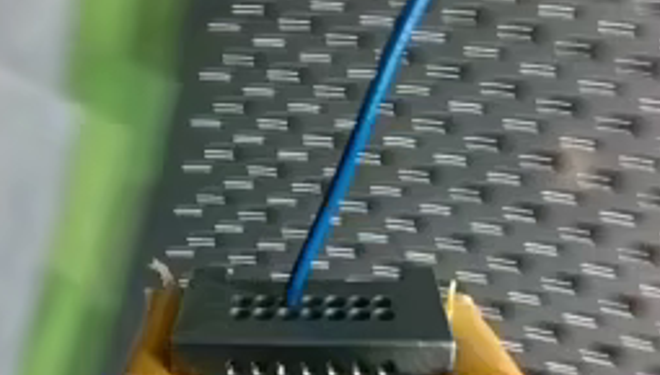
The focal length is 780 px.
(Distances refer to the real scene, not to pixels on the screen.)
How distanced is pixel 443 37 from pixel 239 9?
82 millimetres

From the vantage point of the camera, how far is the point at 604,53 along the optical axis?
0.887ft

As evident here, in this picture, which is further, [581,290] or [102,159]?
[102,159]

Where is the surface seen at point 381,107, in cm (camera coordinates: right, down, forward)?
(2.0, -3.1, 29.8)

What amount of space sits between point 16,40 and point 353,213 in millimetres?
172

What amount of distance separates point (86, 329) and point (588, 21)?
256mm

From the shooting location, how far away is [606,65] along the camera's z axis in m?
0.271

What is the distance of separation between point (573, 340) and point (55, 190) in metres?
0.233

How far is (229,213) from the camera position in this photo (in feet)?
1.075

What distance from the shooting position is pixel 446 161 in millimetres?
294

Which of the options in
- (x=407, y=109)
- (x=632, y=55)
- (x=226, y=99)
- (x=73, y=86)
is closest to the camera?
(x=632, y=55)

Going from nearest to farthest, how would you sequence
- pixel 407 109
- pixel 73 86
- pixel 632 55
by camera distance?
pixel 632 55 < pixel 407 109 < pixel 73 86

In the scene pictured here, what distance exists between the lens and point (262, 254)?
326 millimetres

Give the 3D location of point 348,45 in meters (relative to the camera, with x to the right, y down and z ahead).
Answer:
(0.007, -0.054, 0.298)

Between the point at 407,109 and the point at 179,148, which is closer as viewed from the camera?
the point at 407,109

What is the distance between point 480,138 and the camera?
0.946 ft

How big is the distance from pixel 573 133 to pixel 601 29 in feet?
0.118

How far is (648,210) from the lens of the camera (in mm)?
275

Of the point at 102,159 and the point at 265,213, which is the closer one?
the point at 265,213

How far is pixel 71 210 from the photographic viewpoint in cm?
35.5

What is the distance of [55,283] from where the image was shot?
0.366 metres

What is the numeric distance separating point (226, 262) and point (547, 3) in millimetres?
164

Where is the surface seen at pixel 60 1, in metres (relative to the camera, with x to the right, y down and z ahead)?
(-0.116, -0.080, 0.335)
